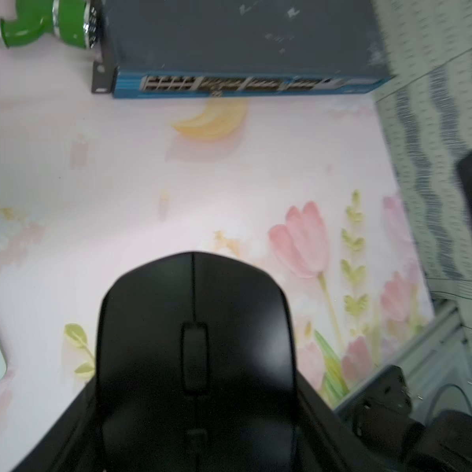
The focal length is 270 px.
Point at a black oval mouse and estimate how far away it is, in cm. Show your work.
Pixel: (237, 407)
Opposite edges: (96, 362), (295, 362)
Size in pixels = 295 - 96 = 199 px
Physical size ~ 5.4 cm
Distance = focal length * physical size / size in pixels = 270 * 5.4 / 199 = 7.3 cm
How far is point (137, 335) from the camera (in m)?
0.073
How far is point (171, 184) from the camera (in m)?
0.299
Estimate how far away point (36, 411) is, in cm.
22.6
